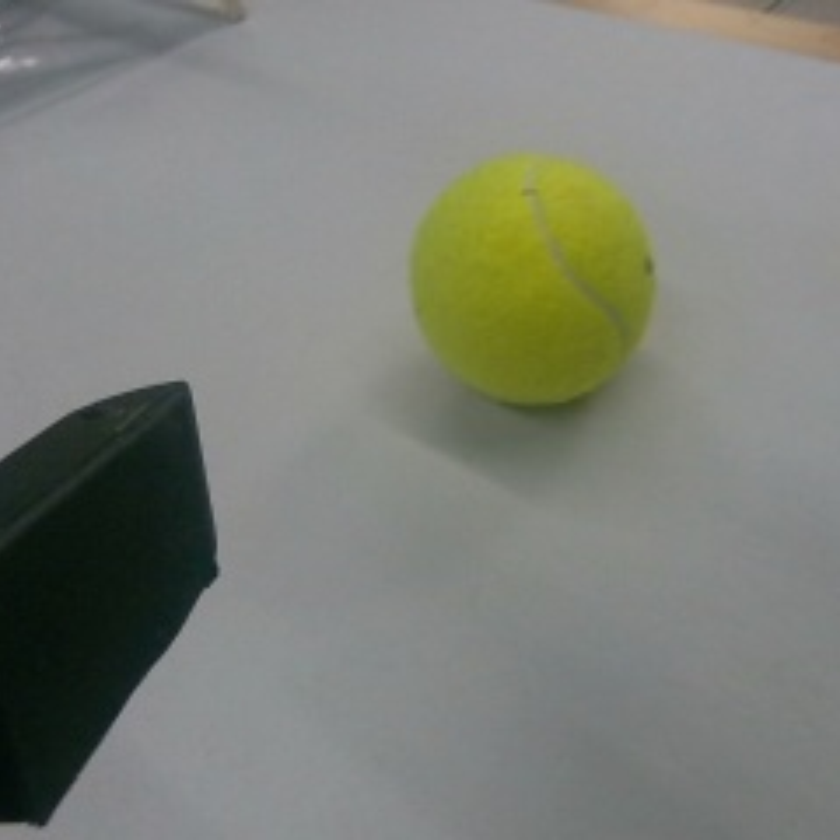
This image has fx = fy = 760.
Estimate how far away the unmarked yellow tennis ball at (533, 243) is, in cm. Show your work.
Actual size ≈ 6.1 cm
Edge pixels: (533, 155), (533, 404)
Size in the image = 404 − 155 = 249 px
Depth = focal length × actual size / size in the image = 760 × 6.1 / 249 = 18.6 cm
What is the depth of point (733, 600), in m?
0.18
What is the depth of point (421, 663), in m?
0.17
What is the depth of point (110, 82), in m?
0.38
